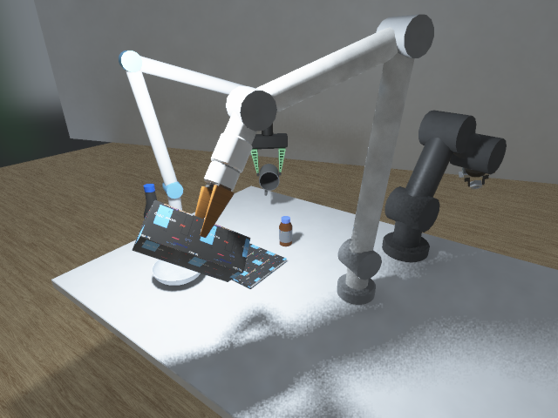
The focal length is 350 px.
(1) Given the bottle @ (285, 232) and the box @ (187, 245), return the one closer to the camera.
Solution: the box
(2) Given the mug @ (268, 178) and the spot at pixel (364, 68), return the one closer to the camera.
Solution: the spot at pixel (364, 68)
(3) Given the spot at pixel (28, 287) and the spot at pixel (404, 234), return the one closer to the camera.
Solution: the spot at pixel (404, 234)
(4) Given the spot at pixel (172, 257) and the spot at pixel (260, 260), return the one closer to the camera.
Solution: the spot at pixel (172, 257)
(5) What's the distance between the box @ (187, 245) and the mug @ (268, 178)? Round it. Say it as you would aloud.
Solution: eighty-two centimetres
(6) Tell me how far into the scene the spot at pixel (418, 202) sits, measured from the camera. Round it. Say it as you would aloud.
Solution: one hundred one centimetres
(7) Find the distance between the spot at pixel (389, 250) and the camera. Round it. Say it as you would aloud.
Solution: one hundred nine centimetres
